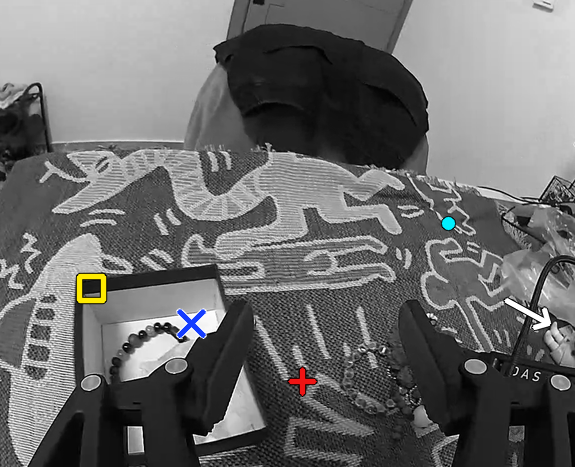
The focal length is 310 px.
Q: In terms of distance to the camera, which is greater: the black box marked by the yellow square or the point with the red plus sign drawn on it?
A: the point with the red plus sign drawn on it
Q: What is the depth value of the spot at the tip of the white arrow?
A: Somewhere near 30.0 cm.
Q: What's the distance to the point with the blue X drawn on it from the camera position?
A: Depth: 23.0 cm.
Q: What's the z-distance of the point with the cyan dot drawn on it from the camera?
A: I'd estimate 40.7 cm.
